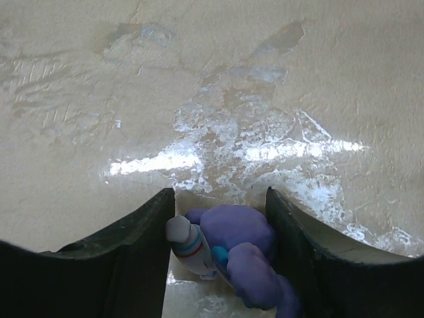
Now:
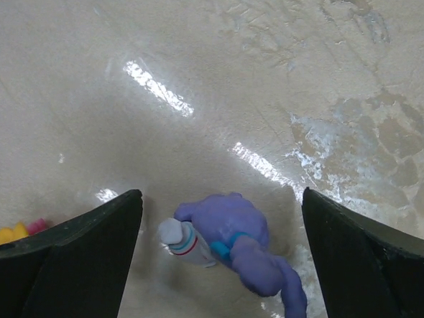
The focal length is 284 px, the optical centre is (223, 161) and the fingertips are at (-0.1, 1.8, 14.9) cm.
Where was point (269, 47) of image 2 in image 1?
[92, 124]
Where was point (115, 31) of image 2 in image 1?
out of view
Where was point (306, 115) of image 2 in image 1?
[160, 149]
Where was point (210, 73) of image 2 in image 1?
[66, 182]
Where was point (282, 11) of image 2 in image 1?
[80, 89]
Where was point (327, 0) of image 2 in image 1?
[105, 50]
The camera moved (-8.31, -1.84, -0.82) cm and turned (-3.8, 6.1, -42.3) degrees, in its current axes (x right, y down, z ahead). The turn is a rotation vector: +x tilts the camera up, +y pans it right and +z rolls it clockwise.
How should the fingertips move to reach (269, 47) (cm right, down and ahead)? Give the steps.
Match in image 1: (92, 124)
Lens distortion: small
Corrected for the turn = (92, 124) rotated by (3.8, -6.1, 42.3) degrees = (124, 8)
Parallax in x = 124 - 269 = -145 px
Pixels from centre = 124 - 223 = -99 px
Depth = (focal length * move right - pixels from centre * move ahead) / parallax = (284 * (-8.31) - (-99) * (-0.82)) / (-145) = (-2360.04 - 81.18) / (-145) = -2441.22 / (-145) = 16.8 cm
Right of the camera = (x - centre x) * depth / focal length = (269 - 223) * 16.8 / 284 = 2.7 cm
Down from the camera = (y - centre y) * depth / focal length = (47 - 161) * 16.8 / 284 = -6.7 cm
Offset = (right, down, depth) - fingertips = (2.7, -6.7, 16.8) - (-0.1, 1.8, 14.9) = (2.8, -8.5, 1.9) cm
Would the fingertips close on that exact spot? no
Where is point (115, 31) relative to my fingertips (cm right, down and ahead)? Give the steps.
Match in image 1: out of view, so can't triangulate
Depth ≈ 16.4 cm
Right of the camera = (x - centre x) * depth / focal length = (115 - 223) * 16.4 / 284 = -6.2 cm
Down from the camera = (y - centre y) * depth / focal length = (31 - 161) * 16.4 / 284 = -7.5 cm
Offset = (right, down, depth) - fingertips = (-6.2, -7.5, 16.4) - (-0.1, 1.8, 14.9) = (-6.1, -9.3, 1.5) cm
Would the fingertips close on that exact spot? no
